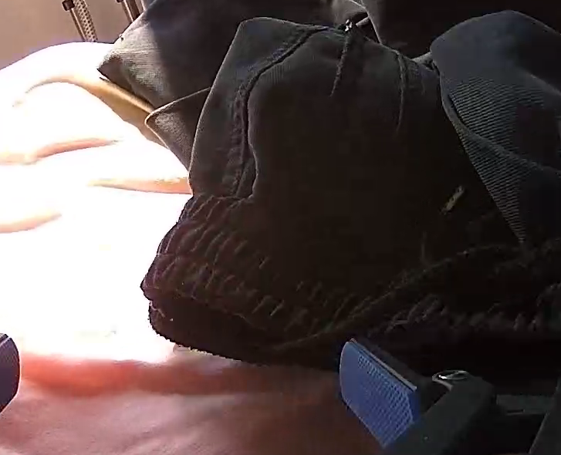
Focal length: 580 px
What depth does the camera see the spot at (230, 403) at (centimeters)? Leave out the unit.
23.2

what is distance of the spot at (144, 450) to the camera
In centimeters, please. Leave out the unit.
21.9

how far the spot at (206, 365) from the spot at (445, 446)
In centimeters, please. Leave out the unit.
18.5

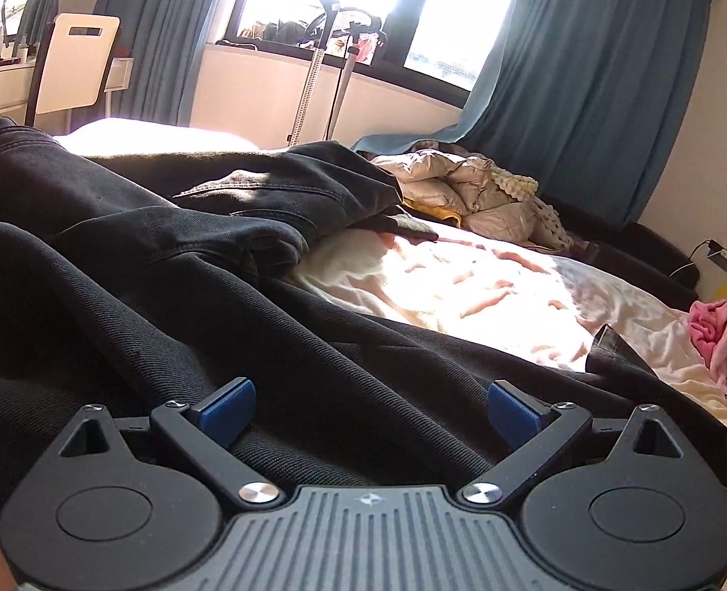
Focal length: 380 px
What depth does the camera see the spot at (673, 259) at (centimeters)? Leave out the unit.
129.6

what is distance of the spot at (457, 97) to the camera
In centimeters, please. Leave out the unit.
156.3

how far the spot at (294, 21) from the spot at (673, 259)
In centimeters, please. Leave out the unit.
213.3

